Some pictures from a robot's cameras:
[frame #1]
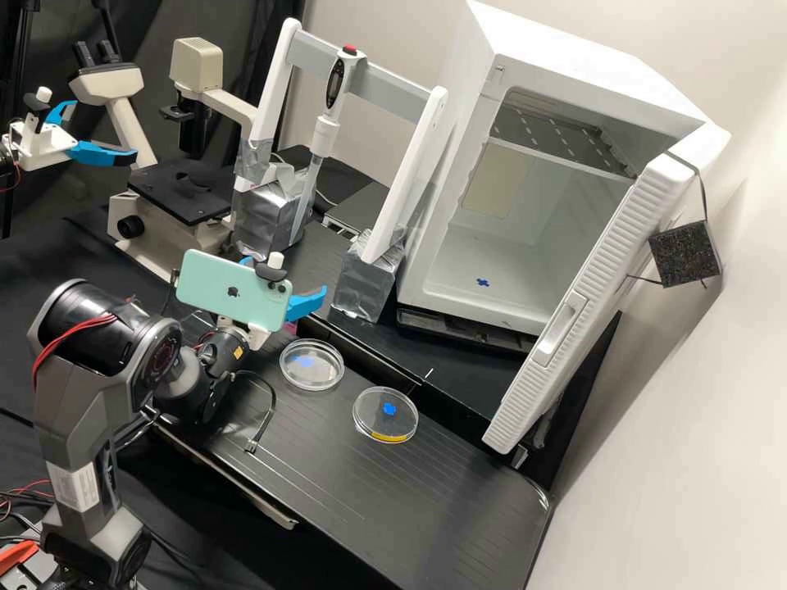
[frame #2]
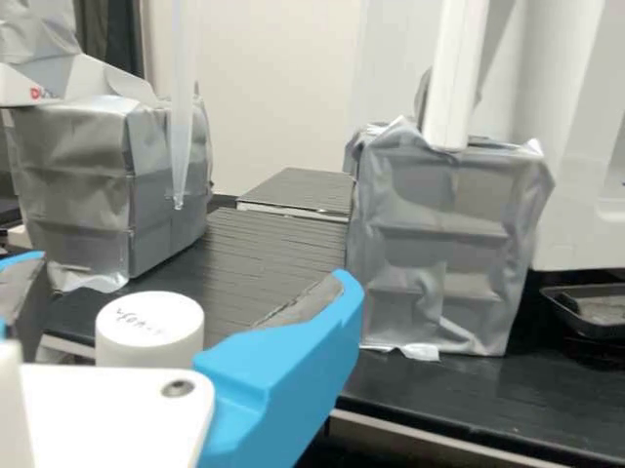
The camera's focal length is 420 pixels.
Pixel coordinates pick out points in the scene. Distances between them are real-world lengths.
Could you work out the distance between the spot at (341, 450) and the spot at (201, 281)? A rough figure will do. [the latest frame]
15 cm.
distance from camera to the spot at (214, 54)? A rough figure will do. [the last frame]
103 cm.
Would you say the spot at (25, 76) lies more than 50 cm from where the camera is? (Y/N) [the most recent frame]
N.
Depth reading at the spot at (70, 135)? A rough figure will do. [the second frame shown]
27 cm.
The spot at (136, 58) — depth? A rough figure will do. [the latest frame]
107 cm.
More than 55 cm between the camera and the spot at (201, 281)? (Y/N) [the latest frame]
N.
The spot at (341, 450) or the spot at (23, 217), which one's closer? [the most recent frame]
The spot at (341, 450).
